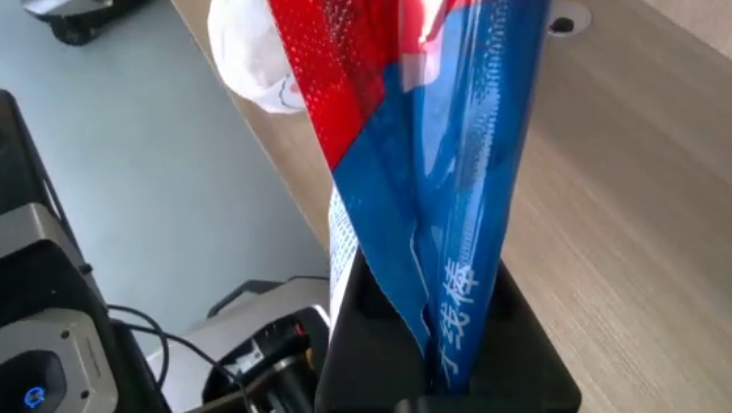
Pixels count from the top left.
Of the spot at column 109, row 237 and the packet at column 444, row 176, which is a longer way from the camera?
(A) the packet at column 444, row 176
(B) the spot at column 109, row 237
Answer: (B) the spot at column 109, row 237
